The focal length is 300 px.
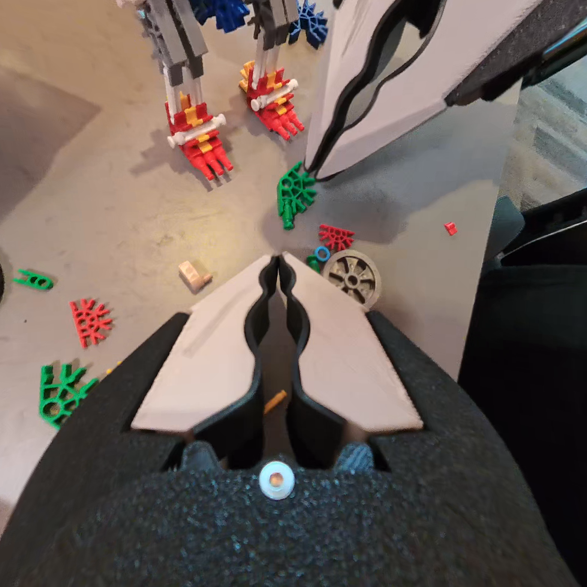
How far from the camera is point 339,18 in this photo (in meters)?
0.122

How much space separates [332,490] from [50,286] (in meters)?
0.153

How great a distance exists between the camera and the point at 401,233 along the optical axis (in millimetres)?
206

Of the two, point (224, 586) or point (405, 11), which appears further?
point (405, 11)

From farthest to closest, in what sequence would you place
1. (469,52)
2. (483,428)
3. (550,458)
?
(550,458)
(469,52)
(483,428)

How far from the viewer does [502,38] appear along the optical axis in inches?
4.12

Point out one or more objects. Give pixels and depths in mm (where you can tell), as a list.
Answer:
- grey wheel hub (351, 280): 188 mm
- tan block (195, 275): 152 mm
- small blue ring (321, 253)

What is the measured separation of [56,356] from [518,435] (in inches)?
9.98

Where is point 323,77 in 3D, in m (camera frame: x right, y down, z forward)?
(0.013, -0.098, 0.136)

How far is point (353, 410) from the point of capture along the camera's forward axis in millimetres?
68

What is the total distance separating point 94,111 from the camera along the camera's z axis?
16.0cm

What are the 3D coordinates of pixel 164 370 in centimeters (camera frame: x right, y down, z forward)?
(-3.3, 1.9, 7.5)

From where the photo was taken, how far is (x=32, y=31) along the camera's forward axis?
0.157 metres

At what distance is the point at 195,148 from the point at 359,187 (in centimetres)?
10.6

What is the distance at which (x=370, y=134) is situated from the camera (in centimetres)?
13.5

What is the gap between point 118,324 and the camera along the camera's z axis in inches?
5.73

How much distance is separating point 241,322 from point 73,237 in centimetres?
11.5

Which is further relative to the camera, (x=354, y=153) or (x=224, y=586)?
(x=354, y=153)
